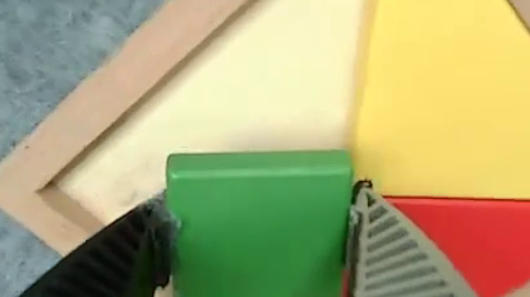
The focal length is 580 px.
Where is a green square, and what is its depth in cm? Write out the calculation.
Pixel: (261, 216)
Opposite edges: (176, 235), (345, 230)
Apparent span = sqrt((345 - 176)^2 + (235 - 230)^2) = 169 px
Physical span: about 3.5 cm
Distance from the camera = focal length * physical span / apparent span = 580 * 3.5 / 169 = 12.0 cm
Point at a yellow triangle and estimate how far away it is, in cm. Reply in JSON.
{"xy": [470, 115], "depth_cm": 12.3}
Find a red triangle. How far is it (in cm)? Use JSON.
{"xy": [502, 242], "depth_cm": 13.6}
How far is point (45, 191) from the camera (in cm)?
13.5
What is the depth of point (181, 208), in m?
0.118
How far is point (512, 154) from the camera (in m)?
0.127
